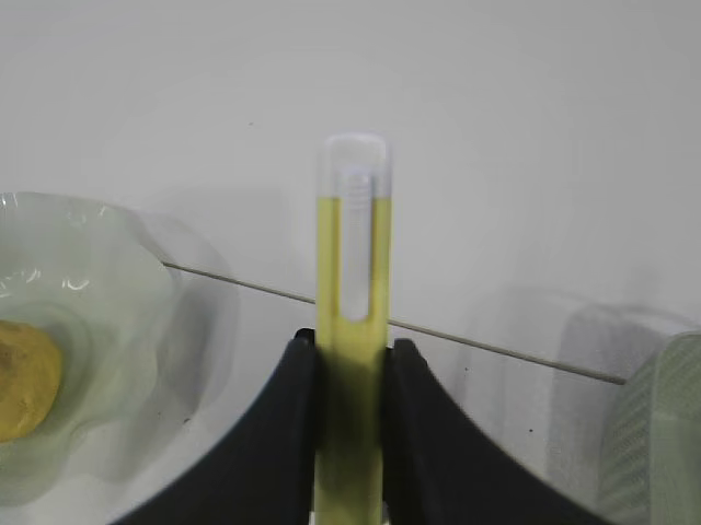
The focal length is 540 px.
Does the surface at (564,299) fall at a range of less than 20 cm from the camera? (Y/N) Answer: N
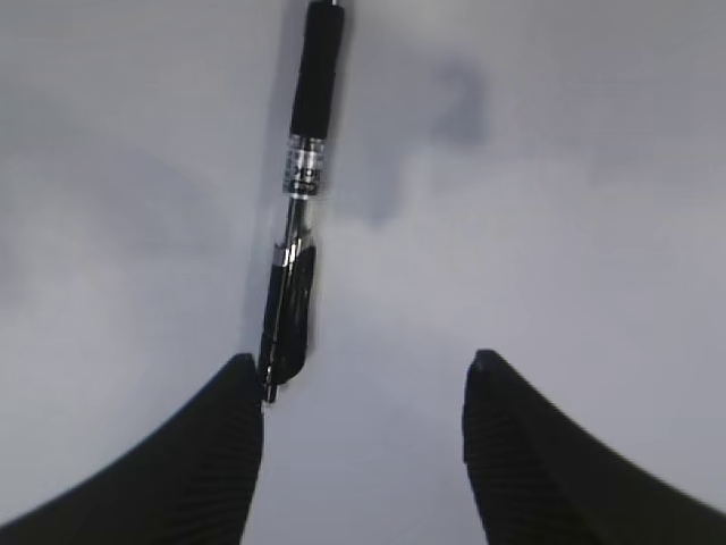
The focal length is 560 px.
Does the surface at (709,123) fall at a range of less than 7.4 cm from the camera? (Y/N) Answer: N
